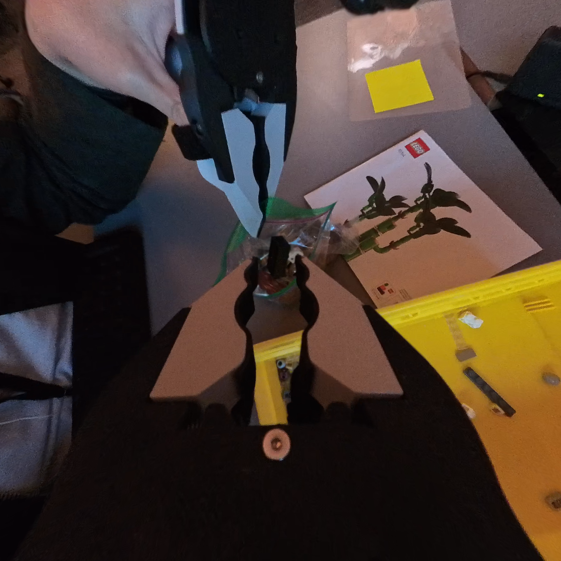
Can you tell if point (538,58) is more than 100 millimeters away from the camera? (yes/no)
yes
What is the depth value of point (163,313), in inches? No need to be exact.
12 inches
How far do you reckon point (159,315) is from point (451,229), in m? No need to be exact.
0.37 meters
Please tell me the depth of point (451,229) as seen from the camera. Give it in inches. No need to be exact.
11 inches
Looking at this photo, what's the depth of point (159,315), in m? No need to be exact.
0.31 meters
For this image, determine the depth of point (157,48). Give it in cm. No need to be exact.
14 centimeters
